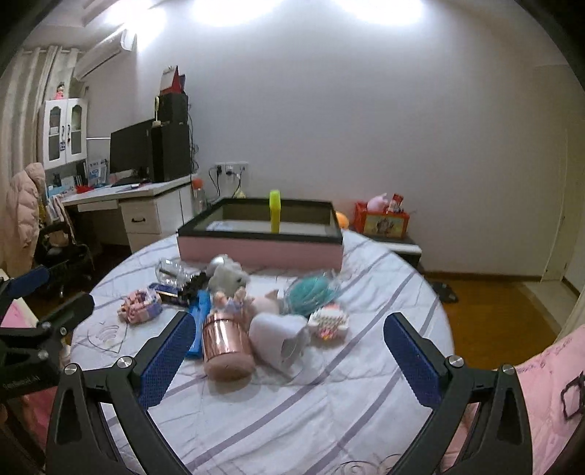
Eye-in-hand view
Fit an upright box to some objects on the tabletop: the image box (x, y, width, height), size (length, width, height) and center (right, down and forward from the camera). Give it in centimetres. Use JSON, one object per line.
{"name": "rose gold jar", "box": [203, 311, 52, 69], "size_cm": [5.0, 4.2, 3.6], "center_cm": [-6.0, 9.9, 18.0]}
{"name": "white paper roll", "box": [249, 313, 61, 64], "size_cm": [5.3, 3.6, 4.3], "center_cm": [-1.2, 9.4, 18.5]}

